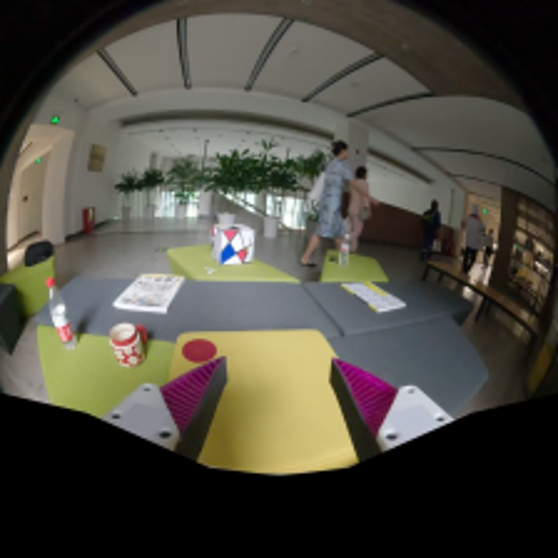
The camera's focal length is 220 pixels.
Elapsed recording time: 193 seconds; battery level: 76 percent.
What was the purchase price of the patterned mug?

The photo cannot tell that.

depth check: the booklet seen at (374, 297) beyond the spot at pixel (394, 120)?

no

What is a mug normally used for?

Drinking beverages.

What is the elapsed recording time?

193 seconds.

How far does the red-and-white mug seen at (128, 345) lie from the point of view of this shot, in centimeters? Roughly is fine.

From the lens, the red-and-white mug seen at (128, 345) is about 42 centimeters away.

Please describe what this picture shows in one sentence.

A gripper is positioned over yellow, green and grey surfaces holding a mug, a bottle and printed materials, in a spacious hall with potted plants and people walking by.

